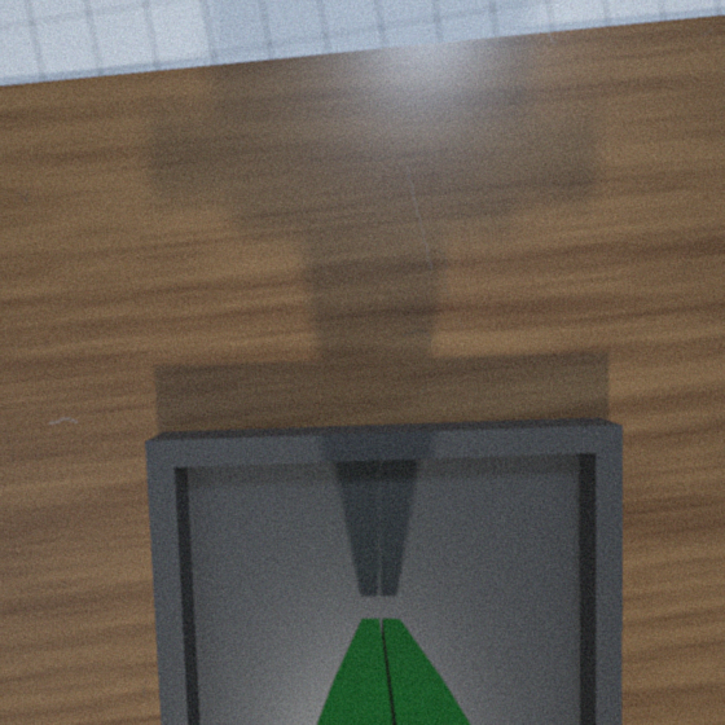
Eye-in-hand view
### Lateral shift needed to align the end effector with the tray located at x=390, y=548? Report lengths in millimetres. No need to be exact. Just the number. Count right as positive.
3

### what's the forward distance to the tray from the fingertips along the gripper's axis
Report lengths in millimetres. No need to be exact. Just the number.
8

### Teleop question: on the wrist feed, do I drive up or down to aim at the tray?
up

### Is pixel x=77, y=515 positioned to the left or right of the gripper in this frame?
left

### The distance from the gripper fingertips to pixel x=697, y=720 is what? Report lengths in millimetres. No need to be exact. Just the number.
112

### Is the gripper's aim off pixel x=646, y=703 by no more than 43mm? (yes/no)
no

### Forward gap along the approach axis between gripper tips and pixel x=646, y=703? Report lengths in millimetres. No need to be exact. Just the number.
12

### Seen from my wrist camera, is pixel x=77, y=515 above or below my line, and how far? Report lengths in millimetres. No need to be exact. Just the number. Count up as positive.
32

